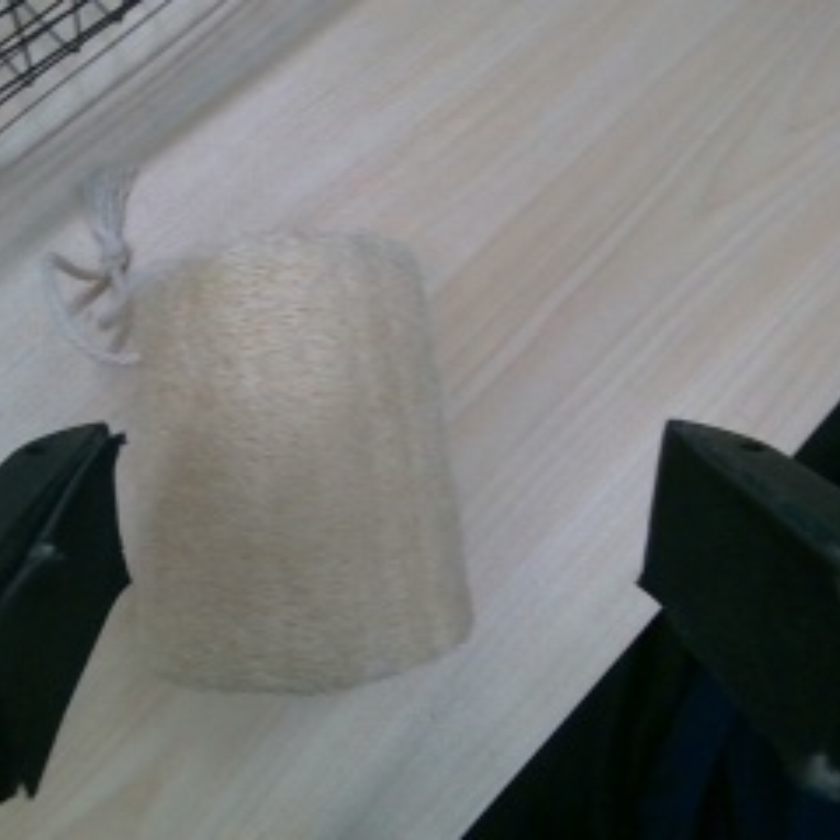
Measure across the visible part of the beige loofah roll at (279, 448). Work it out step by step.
Physical span: about 7.7 cm
Edges: (251, 242), (313, 690)
Apparent span = sqrt((313 - 251)^2 + (690 - 242)^2) = 452 px
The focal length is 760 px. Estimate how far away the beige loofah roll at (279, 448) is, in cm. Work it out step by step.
Distance from the camera = focal length * physical span / apparent span = 760 * 7.7 / 452 = 12.9 cm
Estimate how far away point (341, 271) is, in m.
0.135
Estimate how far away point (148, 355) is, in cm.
14.3
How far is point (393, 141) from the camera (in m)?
0.198
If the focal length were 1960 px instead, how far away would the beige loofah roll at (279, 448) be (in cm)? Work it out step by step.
Distance from the camera = focal length * physical span / apparent span = 1960 * 7.7 / 452 = 33.4 cm
